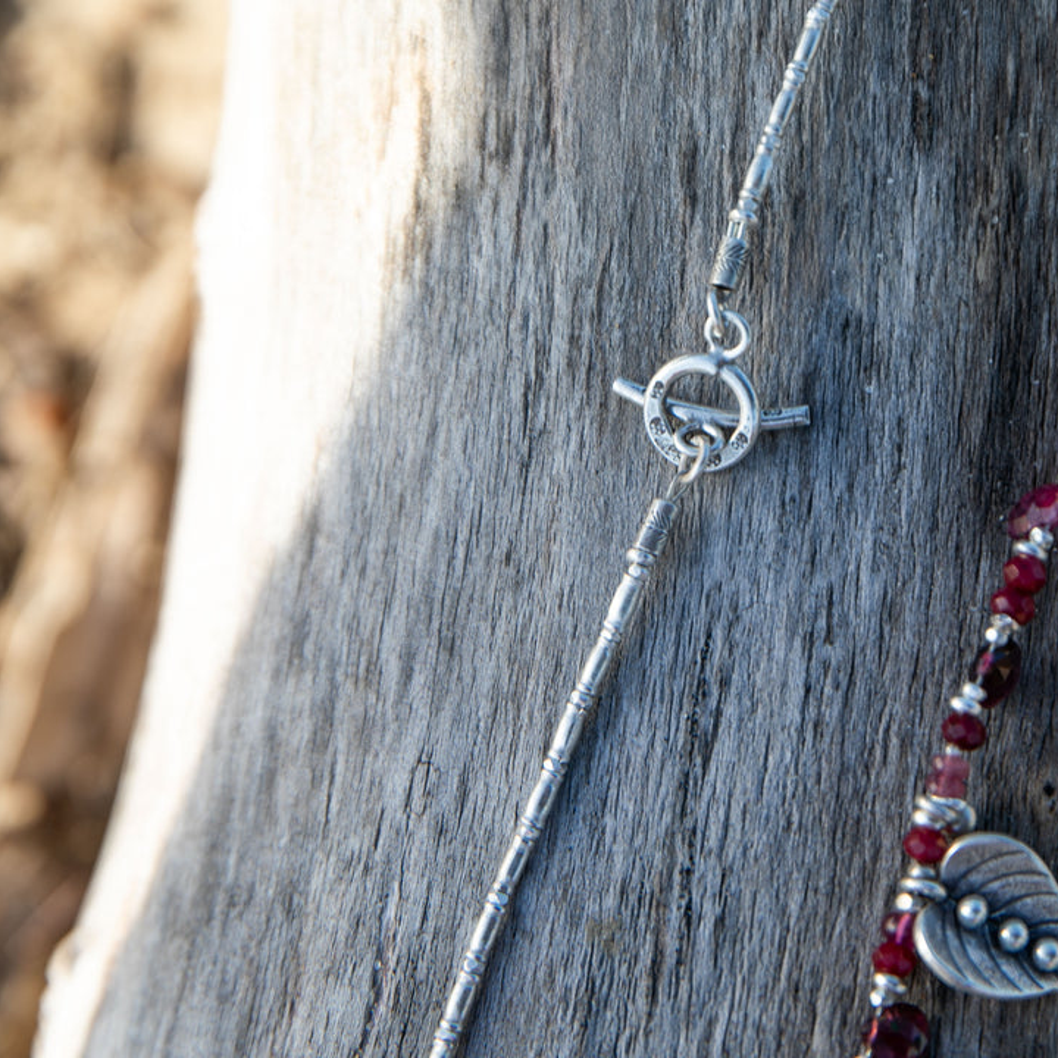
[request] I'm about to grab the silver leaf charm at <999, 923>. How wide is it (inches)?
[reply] About 0.6 in, judging by the image.
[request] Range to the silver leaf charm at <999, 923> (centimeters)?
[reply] Roughly 14.7 cm.
